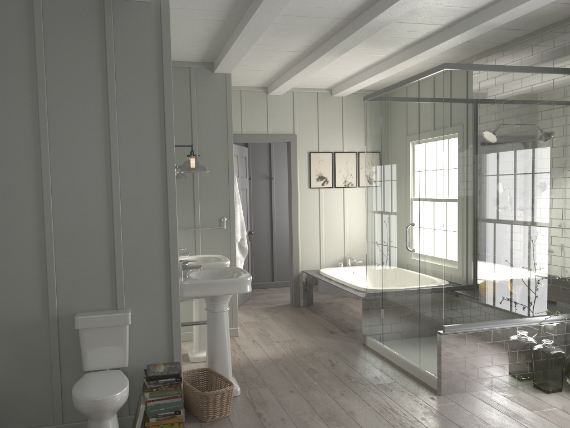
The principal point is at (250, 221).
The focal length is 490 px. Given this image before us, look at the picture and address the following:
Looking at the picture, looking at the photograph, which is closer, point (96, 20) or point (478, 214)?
point (96, 20)

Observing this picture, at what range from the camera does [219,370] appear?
11.9ft

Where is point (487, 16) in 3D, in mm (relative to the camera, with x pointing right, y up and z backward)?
(1713, 1482, -3555)

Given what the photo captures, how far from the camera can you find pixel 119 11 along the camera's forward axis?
300cm

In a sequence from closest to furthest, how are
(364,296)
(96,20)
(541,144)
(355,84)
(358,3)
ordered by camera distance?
(96,20) → (358,3) → (541,144) → (364,296) → (355,84)

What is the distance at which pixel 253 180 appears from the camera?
7.47m

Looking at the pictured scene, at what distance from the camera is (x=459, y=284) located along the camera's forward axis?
140 inches

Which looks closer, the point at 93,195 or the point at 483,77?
the point at 93,195

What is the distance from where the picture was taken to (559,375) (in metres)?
3.54

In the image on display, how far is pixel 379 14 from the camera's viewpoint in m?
3.37

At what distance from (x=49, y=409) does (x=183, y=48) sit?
308cm

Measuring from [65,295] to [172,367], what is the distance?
31.4 inches

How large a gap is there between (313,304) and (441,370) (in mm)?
2560

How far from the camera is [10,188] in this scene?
2.91 metres

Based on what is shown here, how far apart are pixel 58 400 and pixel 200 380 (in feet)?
3.26

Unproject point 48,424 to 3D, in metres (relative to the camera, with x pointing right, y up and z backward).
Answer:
(-1.25, -1.25, -3.03)

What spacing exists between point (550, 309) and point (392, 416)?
1.58 meters

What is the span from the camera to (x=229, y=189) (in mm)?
5016

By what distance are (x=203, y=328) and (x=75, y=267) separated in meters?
1.67

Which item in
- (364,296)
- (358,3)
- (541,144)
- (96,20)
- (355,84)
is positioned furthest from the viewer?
(355,84)

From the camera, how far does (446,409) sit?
3.32 meters

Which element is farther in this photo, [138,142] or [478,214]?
[478,214]

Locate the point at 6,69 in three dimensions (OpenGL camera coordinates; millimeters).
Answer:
(-1421, 888, -2871)
